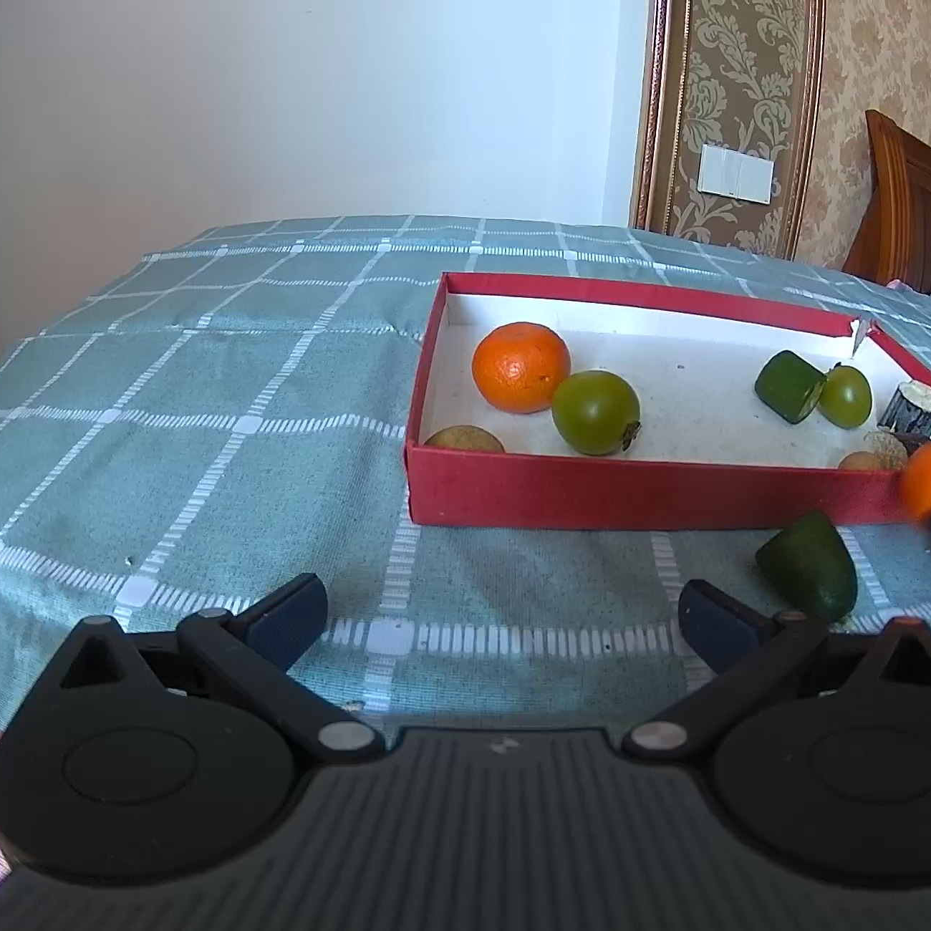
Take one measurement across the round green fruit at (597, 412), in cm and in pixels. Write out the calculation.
Real size ≈ 3.6 cm
Opposite edges: (551, 412), (640, 412)
Apparent size = 640 − 551 = 89 px
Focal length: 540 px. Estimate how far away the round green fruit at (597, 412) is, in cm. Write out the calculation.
Distance from the camera = focal length × real size ÷ apparent size = 540 × 3.6 ÷ 89 = 21.8 cm
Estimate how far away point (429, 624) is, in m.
0.15
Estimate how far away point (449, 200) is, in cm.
81.2
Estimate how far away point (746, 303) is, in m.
0.33
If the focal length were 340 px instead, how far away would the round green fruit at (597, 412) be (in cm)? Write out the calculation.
Distance from the camera = focal length × real size ÷ apparent size = 340 × 3.6 ÷ 89 = 13.8 cm
